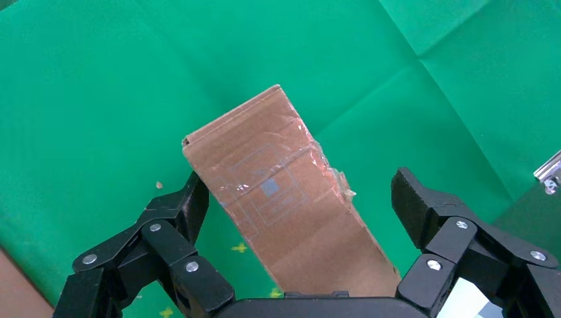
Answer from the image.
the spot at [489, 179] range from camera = 43.7 centimetres.
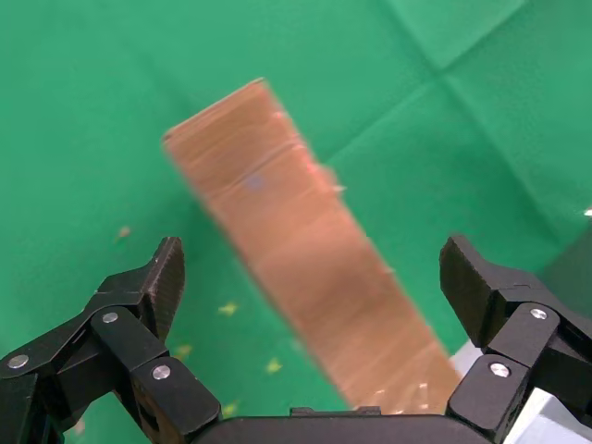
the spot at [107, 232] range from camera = 38.1 centimetres.
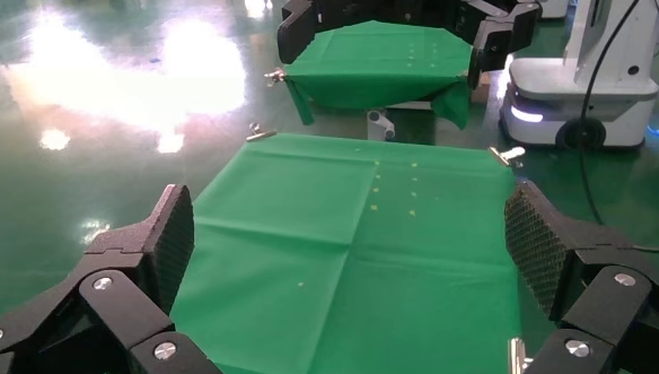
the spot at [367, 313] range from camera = 71.0 centimetres.
